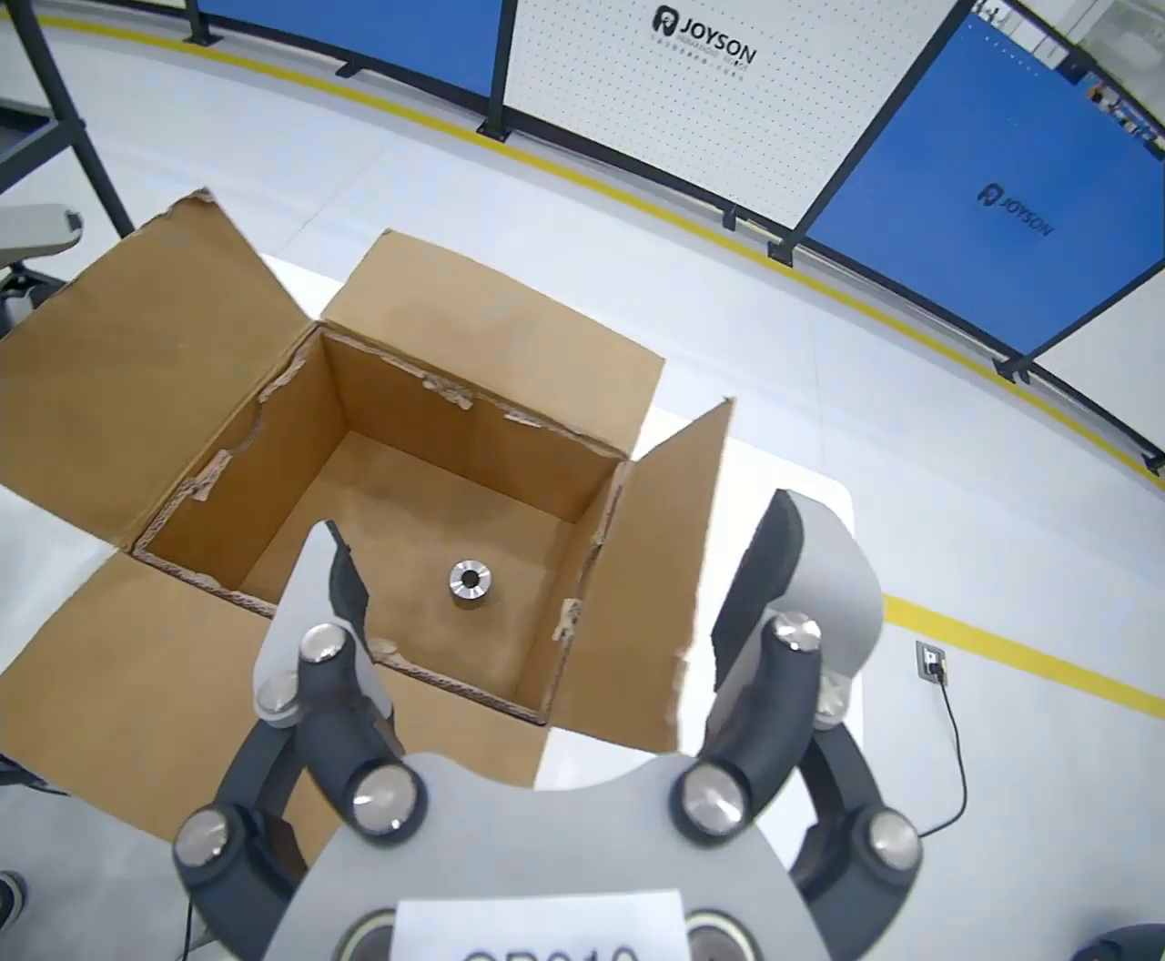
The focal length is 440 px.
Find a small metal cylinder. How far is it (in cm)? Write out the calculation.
Position in the image: (469, 579)
Edge pixels: (470, 560), (470, 606)
Size in the image = 606 - 560 = 46 px
True size ~ 4.5 cm
Depth = focal length * true size / size in the image = 440 * 4.5 / 46 = 43.0 cm
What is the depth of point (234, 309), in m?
0.311
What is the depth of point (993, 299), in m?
2.023
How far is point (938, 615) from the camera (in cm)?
146.1
